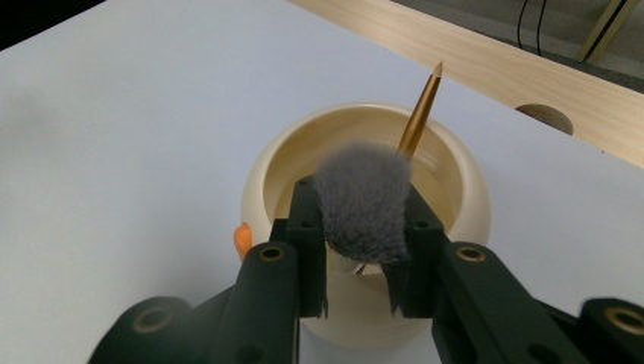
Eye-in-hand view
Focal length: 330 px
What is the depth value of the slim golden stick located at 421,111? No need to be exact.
14 cm

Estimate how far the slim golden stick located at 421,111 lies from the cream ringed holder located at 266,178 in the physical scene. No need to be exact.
7 cm

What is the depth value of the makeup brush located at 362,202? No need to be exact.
8 cm

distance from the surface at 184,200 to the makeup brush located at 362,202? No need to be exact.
21 cm

